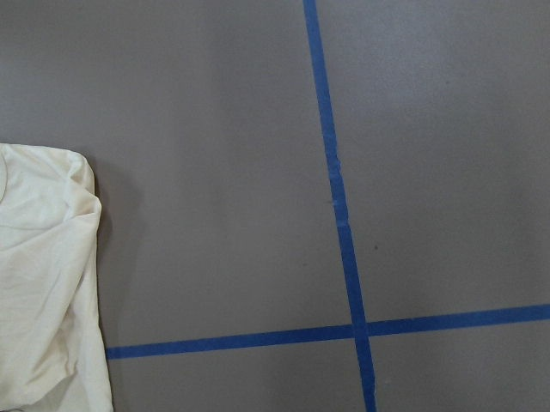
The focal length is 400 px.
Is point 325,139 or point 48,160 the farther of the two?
point 48,160

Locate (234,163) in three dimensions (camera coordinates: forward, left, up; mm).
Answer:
(325, 34, 34)

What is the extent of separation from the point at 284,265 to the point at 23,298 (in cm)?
24.5

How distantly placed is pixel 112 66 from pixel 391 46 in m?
0.247

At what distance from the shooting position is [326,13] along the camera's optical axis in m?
0.317

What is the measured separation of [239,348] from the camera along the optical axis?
31.0 centimetres

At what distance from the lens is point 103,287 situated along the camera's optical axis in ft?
1.129

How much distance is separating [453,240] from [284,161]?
0.136m

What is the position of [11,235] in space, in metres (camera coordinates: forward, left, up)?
(0.375, 0.250, -0.029)

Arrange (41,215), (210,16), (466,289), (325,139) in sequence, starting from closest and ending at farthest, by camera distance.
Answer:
(466,289), (325,139), (210,16), (41,215)

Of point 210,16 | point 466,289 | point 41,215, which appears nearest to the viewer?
point 466,289

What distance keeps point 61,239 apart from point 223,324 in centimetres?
15.6

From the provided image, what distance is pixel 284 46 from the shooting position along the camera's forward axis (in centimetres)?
32.4

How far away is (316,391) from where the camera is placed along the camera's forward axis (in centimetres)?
29.2

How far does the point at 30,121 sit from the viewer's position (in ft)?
1.258

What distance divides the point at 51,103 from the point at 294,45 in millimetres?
238

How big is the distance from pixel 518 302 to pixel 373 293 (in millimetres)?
94

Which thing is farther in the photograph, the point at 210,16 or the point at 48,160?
the point at 48,160

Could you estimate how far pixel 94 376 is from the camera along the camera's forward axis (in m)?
0.325

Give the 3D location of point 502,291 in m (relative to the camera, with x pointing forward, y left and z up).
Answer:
(0.267, -0.152, -0.059)

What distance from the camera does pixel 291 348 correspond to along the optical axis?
0.983 feet

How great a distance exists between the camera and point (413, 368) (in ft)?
0.909

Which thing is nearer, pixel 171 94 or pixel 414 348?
pixel 414 348
